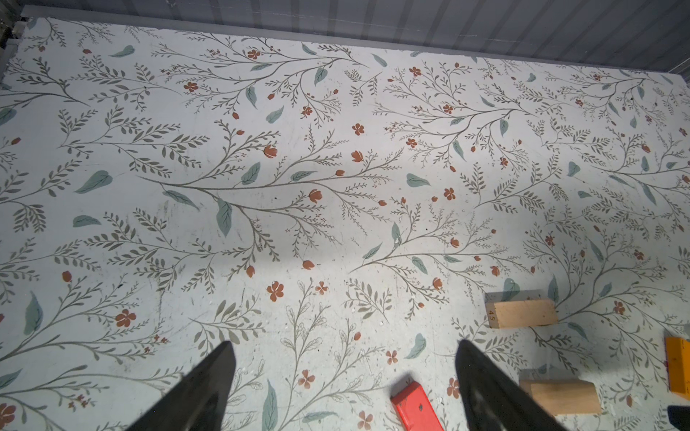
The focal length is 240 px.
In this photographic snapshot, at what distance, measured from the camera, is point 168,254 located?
23.8cm

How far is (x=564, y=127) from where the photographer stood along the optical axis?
39.5 cm

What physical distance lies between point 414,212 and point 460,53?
29.9cm

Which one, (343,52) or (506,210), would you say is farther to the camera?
(343,52)

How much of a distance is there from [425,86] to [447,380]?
0.36 m

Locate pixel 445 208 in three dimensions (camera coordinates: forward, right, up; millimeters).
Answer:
(307, 125, 8)

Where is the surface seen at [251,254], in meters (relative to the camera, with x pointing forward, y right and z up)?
(0.251, -0.096, -0.037)

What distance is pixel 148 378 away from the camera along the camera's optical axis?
0.20 meters

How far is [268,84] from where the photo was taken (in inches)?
12.75

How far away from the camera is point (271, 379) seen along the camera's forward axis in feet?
0.72

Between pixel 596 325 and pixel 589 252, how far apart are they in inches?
3.42

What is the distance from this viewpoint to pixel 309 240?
10.46 inches

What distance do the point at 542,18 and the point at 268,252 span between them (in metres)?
0.56

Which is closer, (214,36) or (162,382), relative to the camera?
(162,382)

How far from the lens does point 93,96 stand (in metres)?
0.28

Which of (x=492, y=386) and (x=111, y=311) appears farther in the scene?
(x=111, y=311)

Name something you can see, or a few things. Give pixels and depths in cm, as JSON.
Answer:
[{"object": "red brick", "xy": [416, 408], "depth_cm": 21.8}]

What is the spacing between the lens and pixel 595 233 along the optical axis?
13.17 inches
